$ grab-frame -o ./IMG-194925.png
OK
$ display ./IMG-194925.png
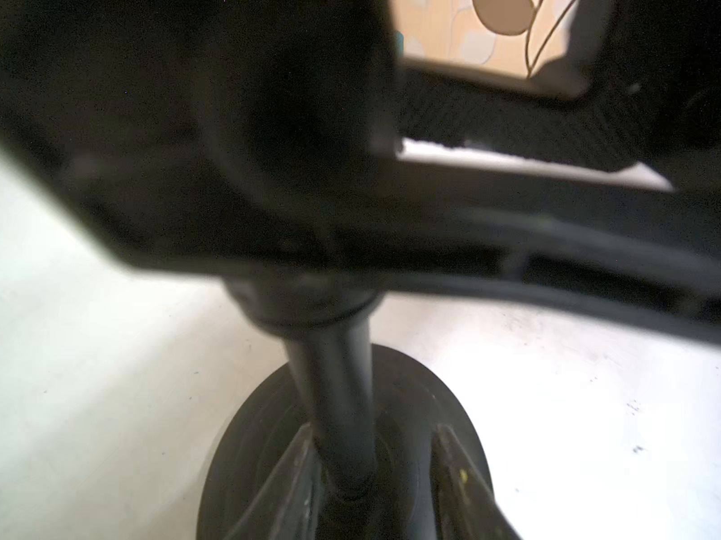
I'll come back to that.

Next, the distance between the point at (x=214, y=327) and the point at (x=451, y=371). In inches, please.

5.3 inches

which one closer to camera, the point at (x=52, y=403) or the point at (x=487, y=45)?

The point at (x=52, y=403)

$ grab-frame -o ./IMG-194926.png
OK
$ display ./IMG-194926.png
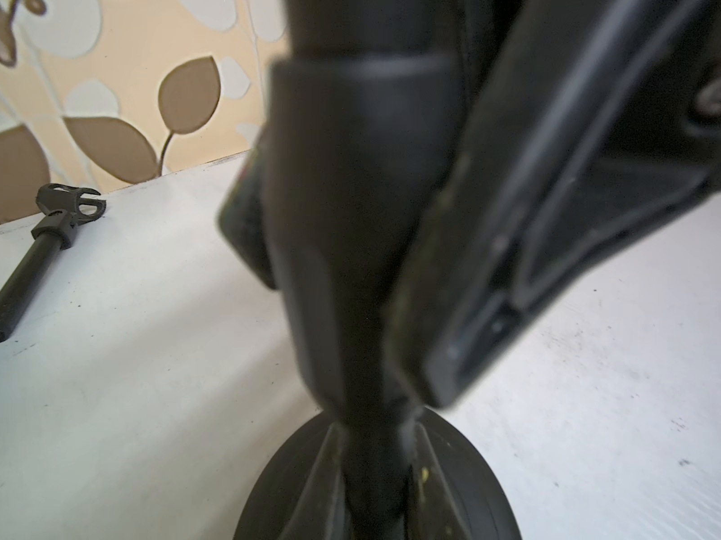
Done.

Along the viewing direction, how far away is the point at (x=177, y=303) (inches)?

9.4 inches

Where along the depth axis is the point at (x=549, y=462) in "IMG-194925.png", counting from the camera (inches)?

5.2 inches

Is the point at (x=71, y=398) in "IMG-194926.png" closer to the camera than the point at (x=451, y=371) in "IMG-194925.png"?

No

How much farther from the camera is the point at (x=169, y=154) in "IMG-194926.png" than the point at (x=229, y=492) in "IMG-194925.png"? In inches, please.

13.3 inches

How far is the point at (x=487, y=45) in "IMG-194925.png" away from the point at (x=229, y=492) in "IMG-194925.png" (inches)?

25.2 inches

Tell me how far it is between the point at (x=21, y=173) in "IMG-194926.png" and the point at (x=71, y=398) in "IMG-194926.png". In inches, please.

12.9 inches

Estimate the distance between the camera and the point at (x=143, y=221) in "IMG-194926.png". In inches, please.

13.4 inches

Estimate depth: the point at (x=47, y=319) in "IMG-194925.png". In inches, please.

7.0 inches

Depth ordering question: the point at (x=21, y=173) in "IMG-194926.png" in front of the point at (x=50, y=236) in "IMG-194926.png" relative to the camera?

No

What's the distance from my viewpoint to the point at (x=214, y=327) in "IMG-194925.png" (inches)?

6.9 inches

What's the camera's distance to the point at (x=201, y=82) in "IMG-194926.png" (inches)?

17.9 inches

